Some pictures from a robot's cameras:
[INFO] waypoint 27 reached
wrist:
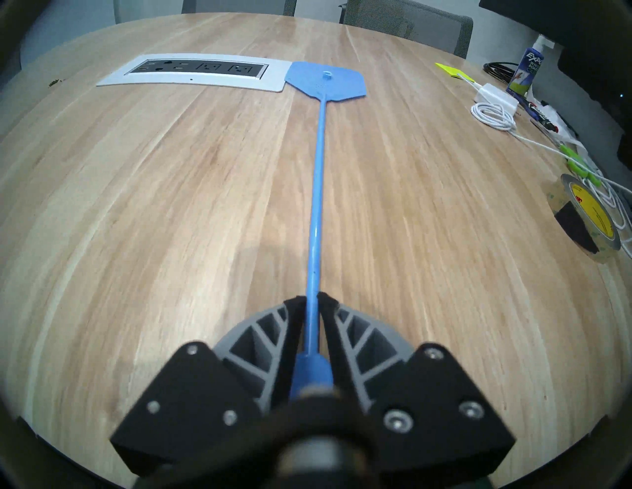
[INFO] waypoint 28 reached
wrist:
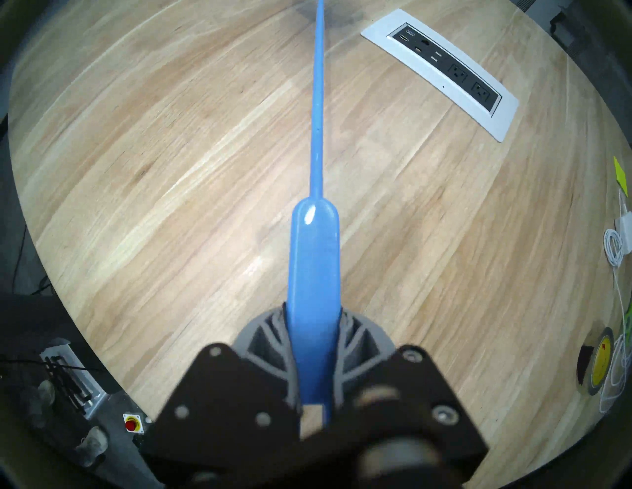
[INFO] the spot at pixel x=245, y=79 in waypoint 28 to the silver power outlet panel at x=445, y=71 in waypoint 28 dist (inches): 11
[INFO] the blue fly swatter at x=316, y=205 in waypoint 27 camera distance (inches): 6
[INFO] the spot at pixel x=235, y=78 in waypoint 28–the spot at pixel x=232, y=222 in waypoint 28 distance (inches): 7
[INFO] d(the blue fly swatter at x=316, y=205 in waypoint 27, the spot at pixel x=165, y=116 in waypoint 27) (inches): 7
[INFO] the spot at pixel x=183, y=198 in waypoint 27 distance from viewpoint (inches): 6
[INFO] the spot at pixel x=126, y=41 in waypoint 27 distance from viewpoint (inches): 15
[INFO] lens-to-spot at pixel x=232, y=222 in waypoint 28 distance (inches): 9
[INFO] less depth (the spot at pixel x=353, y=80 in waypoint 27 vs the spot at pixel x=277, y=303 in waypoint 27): spot at pixel x=277, y=303 in waypoint 27
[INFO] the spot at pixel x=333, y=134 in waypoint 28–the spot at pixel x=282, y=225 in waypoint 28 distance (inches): 5
